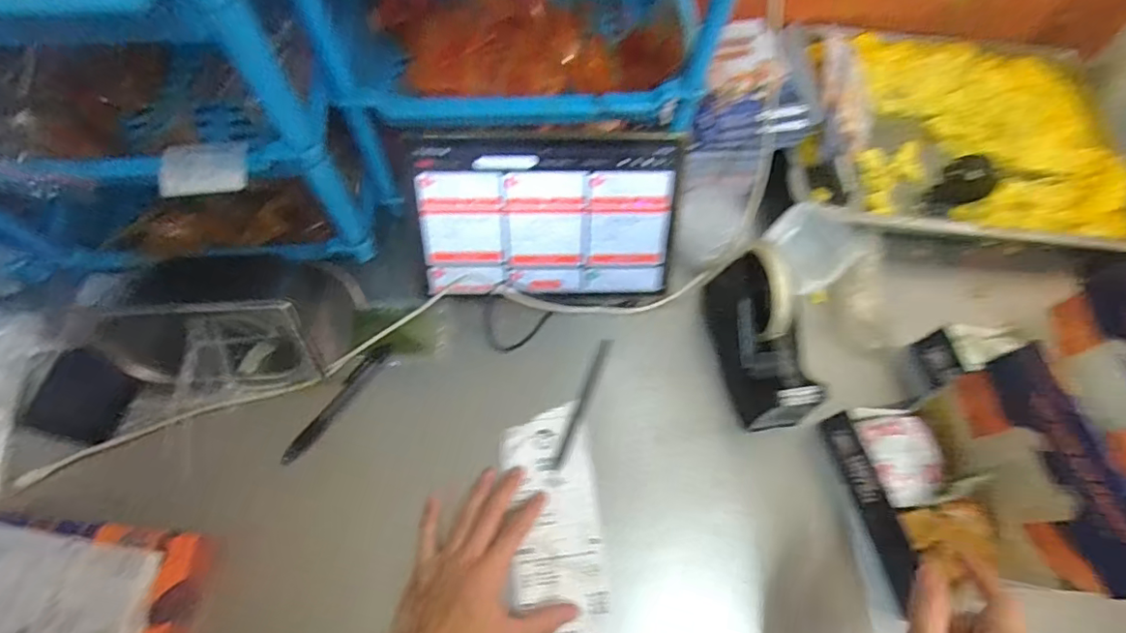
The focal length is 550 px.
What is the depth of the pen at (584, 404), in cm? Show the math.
Edge pixels: (607, 339), (554, 469)
Physical span across the line of sight ≈ 13.7 cm
Span in the image = √((607 − 554)² + (469 − 339)²) = 140 px
Distance from the camera = focal length × physical span ÷ span in the image = 550 × 13.7 ÷ 140 = 53.8 cm
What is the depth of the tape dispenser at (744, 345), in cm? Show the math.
Edge pixels: (725, 267), (796, 425)
Physical span across the line of sight ≈ 16.0 cm
Span in the image = √((796 − 725)² + (425 − 267)²) = 173 px
Distance from the camera = focal length × physical span ÷ span in the image = 550 × 16.0 ÷ 173 = 50.9 cm
